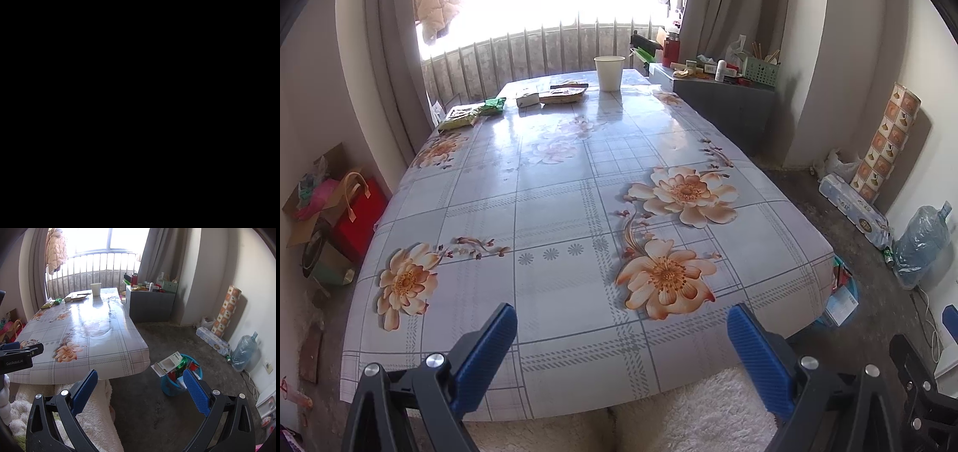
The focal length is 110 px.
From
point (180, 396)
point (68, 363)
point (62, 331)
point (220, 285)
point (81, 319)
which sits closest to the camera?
point (68, 363)

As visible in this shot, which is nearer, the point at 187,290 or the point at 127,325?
the point at 127,325

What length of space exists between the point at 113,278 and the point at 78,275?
2.619 feet

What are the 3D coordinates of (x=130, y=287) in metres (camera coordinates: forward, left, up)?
(1.195, 0.124, 0.668)

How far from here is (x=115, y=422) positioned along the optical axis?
1.531 ft

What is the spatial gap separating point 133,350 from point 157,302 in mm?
1053

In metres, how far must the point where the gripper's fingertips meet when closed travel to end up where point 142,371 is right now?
0.14

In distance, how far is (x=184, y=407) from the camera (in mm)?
568

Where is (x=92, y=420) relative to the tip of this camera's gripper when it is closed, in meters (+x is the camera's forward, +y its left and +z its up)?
(0.026, 0.099, -0.126)

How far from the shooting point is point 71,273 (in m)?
1.60

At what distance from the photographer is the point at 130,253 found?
1680 millimetres

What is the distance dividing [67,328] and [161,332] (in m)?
1.04

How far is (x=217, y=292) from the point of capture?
1.15m

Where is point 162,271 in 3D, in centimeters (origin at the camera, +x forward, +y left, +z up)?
(118.0, -29.5, 94.8)

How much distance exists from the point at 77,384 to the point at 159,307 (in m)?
1.28

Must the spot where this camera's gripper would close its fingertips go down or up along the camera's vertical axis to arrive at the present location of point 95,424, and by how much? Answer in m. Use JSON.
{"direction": "down", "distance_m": 0.134}

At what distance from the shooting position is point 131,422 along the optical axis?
48.1 cm

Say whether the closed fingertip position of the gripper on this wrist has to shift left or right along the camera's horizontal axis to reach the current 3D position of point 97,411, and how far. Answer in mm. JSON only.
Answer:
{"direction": "left", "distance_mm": 94}

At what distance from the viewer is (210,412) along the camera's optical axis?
1.79 inches

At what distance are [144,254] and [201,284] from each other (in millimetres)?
817

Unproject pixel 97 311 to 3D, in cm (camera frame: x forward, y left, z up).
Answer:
(43.3, 19.3, 13.2)

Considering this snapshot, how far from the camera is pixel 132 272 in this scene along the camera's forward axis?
6.521 ft

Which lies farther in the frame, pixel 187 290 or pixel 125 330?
pixel 187 290

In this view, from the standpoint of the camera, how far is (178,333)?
1.24m

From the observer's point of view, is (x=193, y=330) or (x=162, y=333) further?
(x=193, y=330)

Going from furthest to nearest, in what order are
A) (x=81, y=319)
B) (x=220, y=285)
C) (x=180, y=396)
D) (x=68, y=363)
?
(x=220, y=285) → (x=180, y=396) → (x=81, y=319) → (x=68, y=363)

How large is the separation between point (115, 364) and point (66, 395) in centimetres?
18.5
